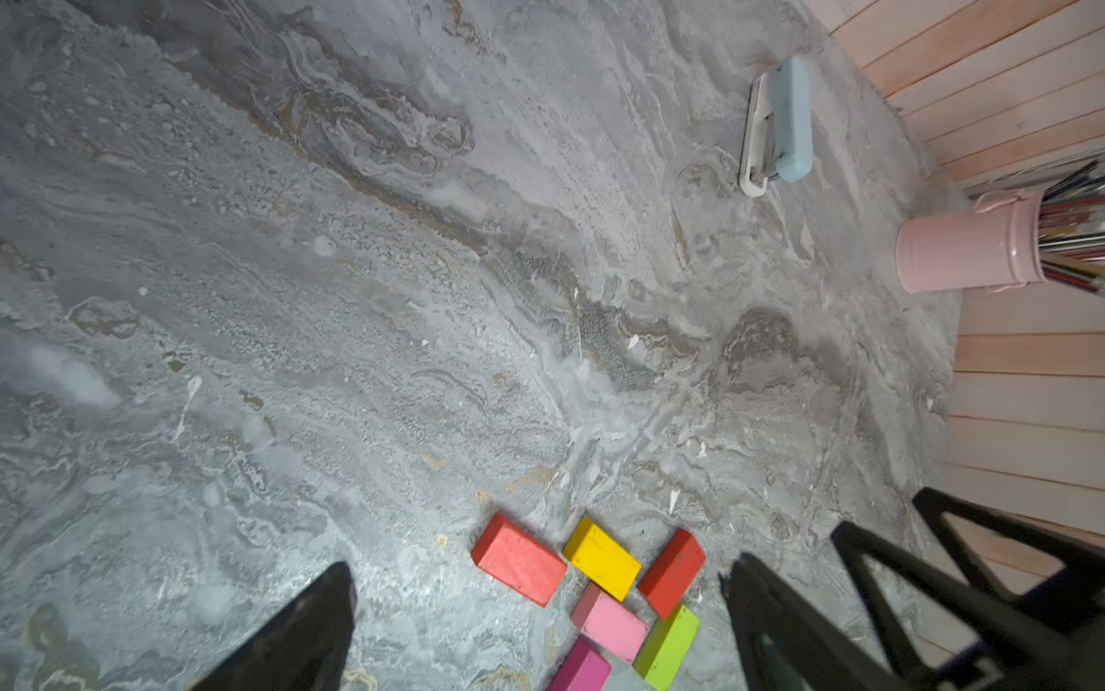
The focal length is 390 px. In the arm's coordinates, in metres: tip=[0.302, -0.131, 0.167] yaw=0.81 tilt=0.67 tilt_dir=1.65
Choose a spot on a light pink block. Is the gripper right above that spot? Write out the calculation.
Light pink block: at (604, 620)
Where the gripper would land: (422, 448)
Offset right in the picture ≈ 0.124 m
Offset up in the picture ≈ -0.126 m
Picture right, in the arm's axes = (cos(yaw), sin(yaw)) = (cos(0.81), sin(0.81)) = (0.689, 0.724)
Picture up, in the arm's axes = (-sin(yaw), cos(yaw)) = (-0.724, 0.689)
Move = offset right · picture right + offset up · picture up = 0.124 · (0.689, 0.724) + (-0.126) · (-0.724, 0.689) = (0.177, 0.003) m
Goal = tip + move = (0.302, -0.131) + (0.177, 0.003) = (0.479, -0.128) m
Length of the move = √(0.177² + 0.003²) = 0.177 m
Lined up (within 0.02 m)? 0.177 ≥ 0.02, so no
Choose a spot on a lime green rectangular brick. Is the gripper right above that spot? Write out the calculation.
Lime green rectangular brick: at (669, 639)
Where the gripper would land: (422, 448)
Offset right in the picture ≈ 0.186 m
Offset up in the picture ≈ -0.158 m
Picture right, in the arm's axes = (cos(yaw), sin(yaw)) = (cos(0.81), sin(0.81)) = (0.689, 0.724)
Picture up, in the arm's axes = (-sin(yaw), cos(yaw)) = (-0.724, 0.689)
Move = offset right · picture right + offset up · picture up = 0.186 · (0.689, 0.724) + (-0.158) · (-0.724, 0.689) = (0.243, 0.026) m
Goal = tip + move = (0.302, -0.131) + (0.243, 0.026) = (0.545, -0.105) m
Length of the move = √(0.243² + 0.026²) = 0.244 m
Lined up (within 0.02 m)? 0.244 ≥ 0.02, so no
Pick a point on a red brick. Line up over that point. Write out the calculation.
Red brick: at (508, 553)
Where the gripper would land: (422, 448)
Offset right in the picture ≈ 0.050 m
Offset up in the picture ≈ -0.064 m
Picture right, in the arm's axes = (cos(yaw), sin(yaw)) = (cos(0.81), sin(0.81)) = (0.689, 0.724)
Picture up, in the arm's axes = (-sin(yaw), cos(yaw)) = (-0.724, 0.689)
Move = offset right · picture right + offset up · picture up = 0.050 · (0.689, 0.724) + (-0.064) · (-0.724, 0.689) = (0.081, -0.008) m
Goal = tip + move = (0.302, -0.131) + (0.081, -0.008) = (0.383, -0.139) m
Length of the move = √(0.081² + (-0.008)²) = 0.081 m
Lined up to begin with (within 0.02 m)? 0.081 ≥ 0.02, so no
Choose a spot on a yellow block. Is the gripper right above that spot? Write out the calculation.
Yellow block: at (596, 555)
Where the gripper would land: (422, 448)
Offset right in the picture ≈ 0.116 m
Offset up in the picture ≈ -0.080 m
Picture right, in the arm's axes = (cos(yaw), sin(yaw)) = (cos(0.81), sin(0.81)) = (0.689, 0.724)
Picture up, in the arm's axes = (-sin(yaw), cos(yaw)) = (-0.724, 0.689)
Move = offset right · picture right + offset up · picture up = 0.116 · (0.689, 0.724) + (-0.080) · (-0.724, 0.689) = (0.138, 0.029) m
Goal = tip + move = (0.302, -0.131) + (0.138, 0.029) = (0.440, -0.102) m
Length of the move = √(0.138² + 0.029²) = 0.141 m
Lined up (within 0.02 m)? 0.141 ≥ 0.02, so no
